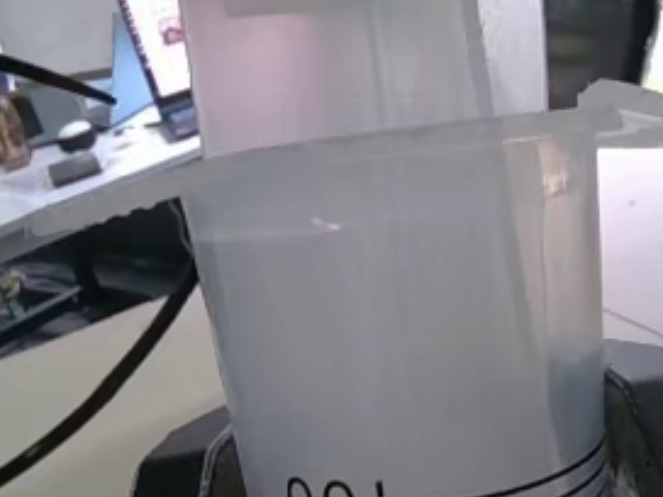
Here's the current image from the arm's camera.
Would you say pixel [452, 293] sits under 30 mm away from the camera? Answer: Nope.
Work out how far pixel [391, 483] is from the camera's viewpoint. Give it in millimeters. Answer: 71 mm.
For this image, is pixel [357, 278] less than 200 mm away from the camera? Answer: Yep.
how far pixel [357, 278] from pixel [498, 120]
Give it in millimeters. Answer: 15 mm.
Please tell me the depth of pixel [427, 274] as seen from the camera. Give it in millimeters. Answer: 70 mm.
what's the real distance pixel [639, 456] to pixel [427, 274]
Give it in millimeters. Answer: 22 mm.
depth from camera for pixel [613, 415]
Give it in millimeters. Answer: 80 mm.
